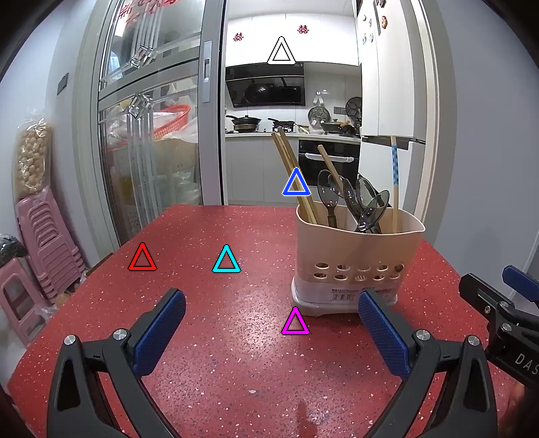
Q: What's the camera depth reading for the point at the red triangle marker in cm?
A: 37.4
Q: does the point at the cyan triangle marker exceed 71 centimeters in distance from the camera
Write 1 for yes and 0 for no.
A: 0
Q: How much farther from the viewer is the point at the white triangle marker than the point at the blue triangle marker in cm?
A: 123.7
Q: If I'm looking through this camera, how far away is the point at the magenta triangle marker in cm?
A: 24.9
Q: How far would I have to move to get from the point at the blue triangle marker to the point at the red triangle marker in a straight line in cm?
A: 34.5
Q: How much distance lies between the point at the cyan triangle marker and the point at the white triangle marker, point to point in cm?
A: 213.6
